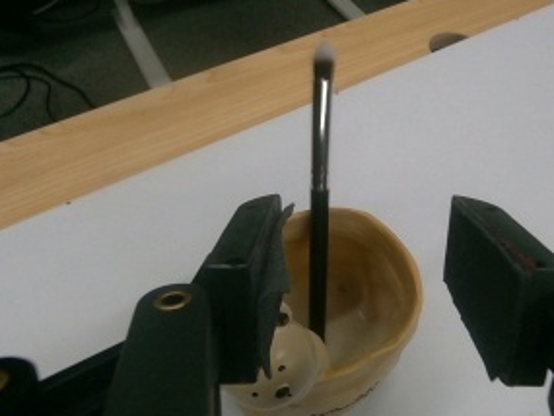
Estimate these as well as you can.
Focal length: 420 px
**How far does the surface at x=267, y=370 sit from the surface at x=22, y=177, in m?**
roughly 0.277 meters

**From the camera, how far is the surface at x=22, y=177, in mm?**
317 millimeters or so.

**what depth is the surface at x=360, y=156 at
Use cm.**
That's 28.7 centimeters.

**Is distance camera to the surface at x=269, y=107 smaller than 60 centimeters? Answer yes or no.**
Yes.

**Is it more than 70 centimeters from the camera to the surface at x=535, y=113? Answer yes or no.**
No.

